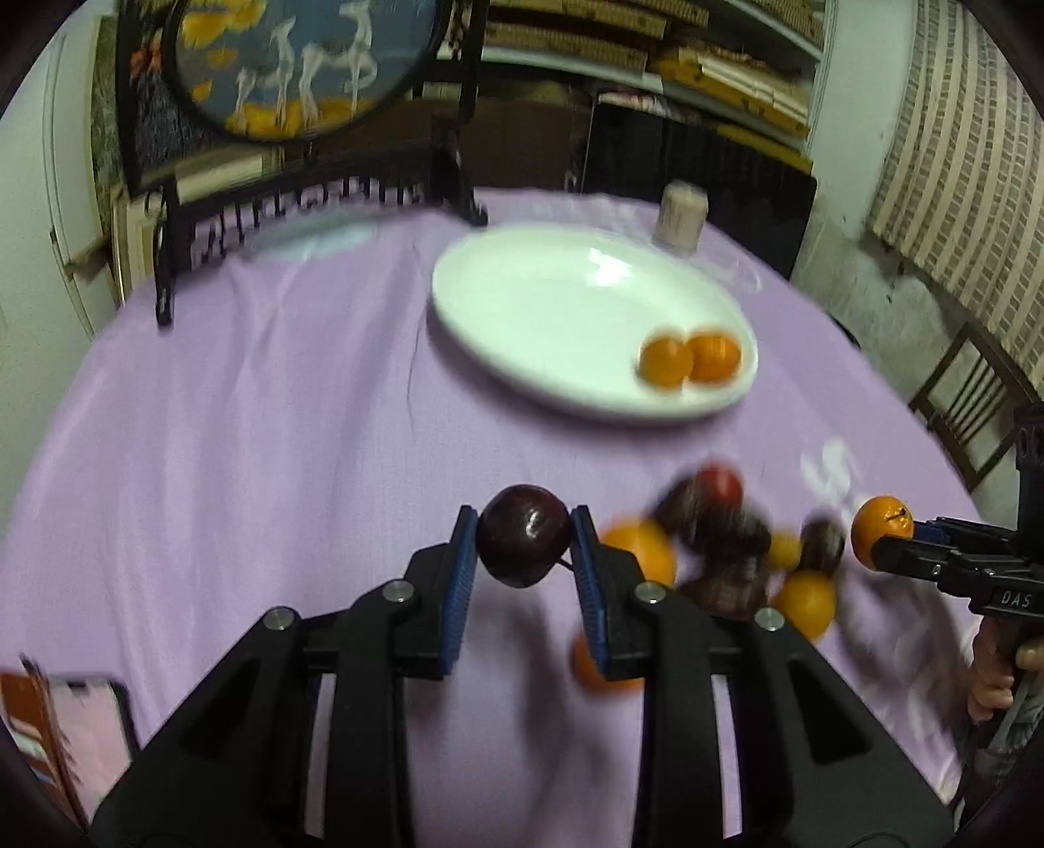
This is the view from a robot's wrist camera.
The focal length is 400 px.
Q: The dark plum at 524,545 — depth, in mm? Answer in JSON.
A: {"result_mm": 109}
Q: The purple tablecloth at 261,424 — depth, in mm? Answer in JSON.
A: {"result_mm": 200}
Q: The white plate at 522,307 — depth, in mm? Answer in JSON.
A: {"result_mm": 311}
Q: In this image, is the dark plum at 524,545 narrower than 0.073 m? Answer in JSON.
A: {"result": true}
